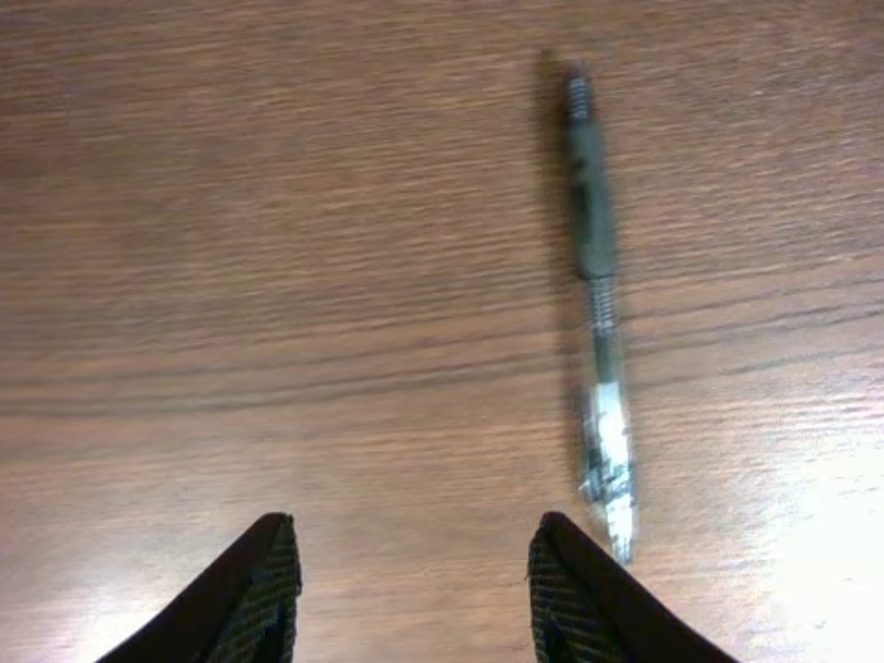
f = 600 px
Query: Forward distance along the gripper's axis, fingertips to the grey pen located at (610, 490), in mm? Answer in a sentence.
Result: Along the gripper's pointing direction, the grey pen located at (610, 490) lies ahead of the fingertips by 65 millimetres.
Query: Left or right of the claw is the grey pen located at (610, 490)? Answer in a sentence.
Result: The grey pen located at (610, 490) lies to the gripper's right.
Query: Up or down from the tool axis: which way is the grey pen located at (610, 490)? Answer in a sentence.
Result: In the gripper's frame, pointing straight at the grey pen located at (610, 490) requires the gripper to move down.
